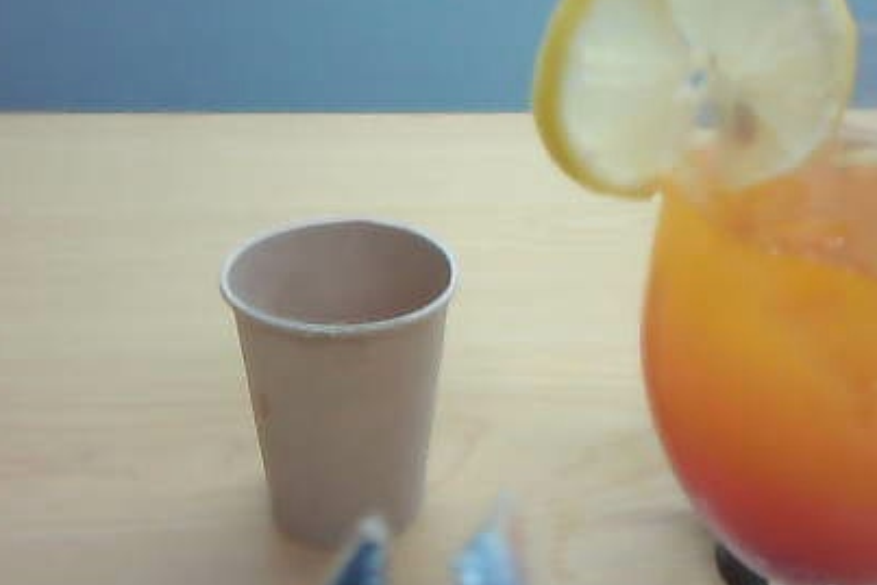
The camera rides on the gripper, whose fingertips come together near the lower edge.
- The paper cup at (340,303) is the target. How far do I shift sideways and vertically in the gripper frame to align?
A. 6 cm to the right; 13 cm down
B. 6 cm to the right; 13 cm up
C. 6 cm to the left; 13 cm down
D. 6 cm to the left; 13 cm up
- C
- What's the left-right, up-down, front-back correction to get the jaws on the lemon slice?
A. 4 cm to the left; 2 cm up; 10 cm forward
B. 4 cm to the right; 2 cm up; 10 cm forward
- B
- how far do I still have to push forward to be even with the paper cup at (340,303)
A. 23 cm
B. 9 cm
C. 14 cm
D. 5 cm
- A
